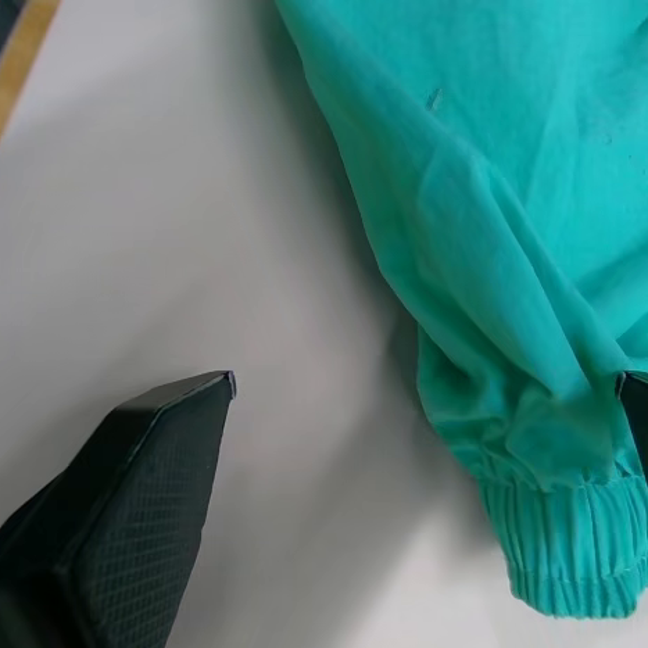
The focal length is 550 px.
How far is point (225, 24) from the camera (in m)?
0.133
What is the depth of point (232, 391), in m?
0.103
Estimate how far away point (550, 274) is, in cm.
9.9
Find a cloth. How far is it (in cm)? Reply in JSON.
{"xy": [600, 193], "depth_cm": 12.8}
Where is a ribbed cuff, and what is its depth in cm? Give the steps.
Location: (584, 548)
Opposite edges: (577, 488), (580, 616)
Size in the image = sqrt((580 - 577)^2 + (616 - 488)^2) = 128 px
Physical size: about 2.5 cm
Distance = focal length * physical size / size in the image = 550 * 2.5 / 128 = 10.7 cm
